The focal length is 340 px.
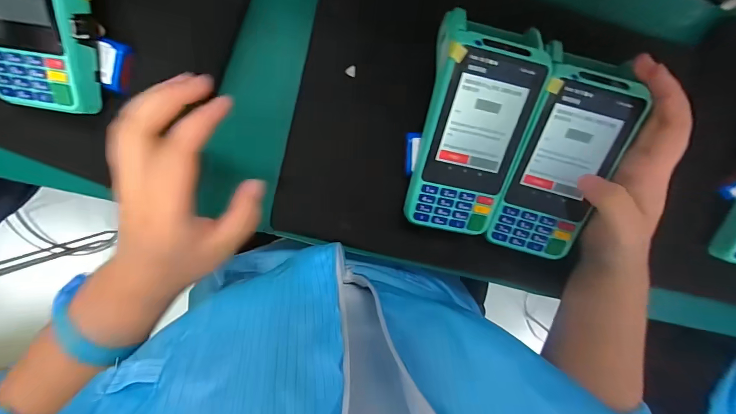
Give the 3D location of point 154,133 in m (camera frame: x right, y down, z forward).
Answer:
(-0.117, -0.040, 0.187)

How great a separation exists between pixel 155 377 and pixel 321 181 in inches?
8.55

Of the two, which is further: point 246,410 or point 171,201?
point 171,201

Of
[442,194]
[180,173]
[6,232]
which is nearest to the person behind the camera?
[180,173]

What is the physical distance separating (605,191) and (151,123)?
0.293 metres

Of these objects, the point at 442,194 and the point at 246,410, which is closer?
the point at 246,410

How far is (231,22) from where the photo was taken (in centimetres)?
28.9

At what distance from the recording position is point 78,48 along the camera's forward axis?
0.789 ft

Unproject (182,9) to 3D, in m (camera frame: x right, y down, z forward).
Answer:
(-0.151, -0.161, 0.279)

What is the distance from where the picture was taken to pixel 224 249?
0.707 feet

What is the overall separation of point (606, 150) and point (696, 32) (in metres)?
0.189

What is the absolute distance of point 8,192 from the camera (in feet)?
1.905

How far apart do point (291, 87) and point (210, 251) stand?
0.154 meters

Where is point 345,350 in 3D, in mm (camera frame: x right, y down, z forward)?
(-11, 67, 159)

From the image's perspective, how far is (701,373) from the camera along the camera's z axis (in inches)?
21.61

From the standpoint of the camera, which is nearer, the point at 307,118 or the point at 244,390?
the point at 244,390

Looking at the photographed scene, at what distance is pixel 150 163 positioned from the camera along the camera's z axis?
190 millimetres

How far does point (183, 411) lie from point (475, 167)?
9.53 inches

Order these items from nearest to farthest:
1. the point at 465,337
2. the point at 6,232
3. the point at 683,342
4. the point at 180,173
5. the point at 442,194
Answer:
the point at 180,173 < the point at 465,337 < the point at 442,194 < the point at 683,342 < the point at 6,232

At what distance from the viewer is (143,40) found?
0.885 feet

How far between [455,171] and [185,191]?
7.54 inches

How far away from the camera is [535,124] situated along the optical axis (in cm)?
26.0

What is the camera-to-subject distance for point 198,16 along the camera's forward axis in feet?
0.929
